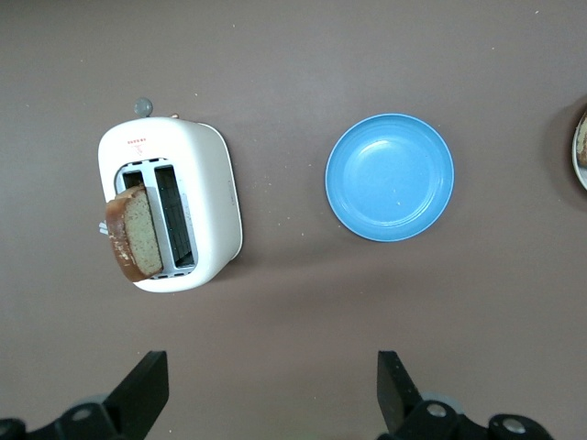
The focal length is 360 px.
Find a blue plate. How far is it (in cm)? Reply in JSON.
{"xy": [390, 170], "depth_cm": 56.8}
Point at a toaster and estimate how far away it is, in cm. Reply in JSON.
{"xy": [176, 156], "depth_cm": 42.9}
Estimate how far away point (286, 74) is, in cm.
55.8
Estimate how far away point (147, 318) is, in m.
0.649
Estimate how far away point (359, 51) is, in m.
0.545
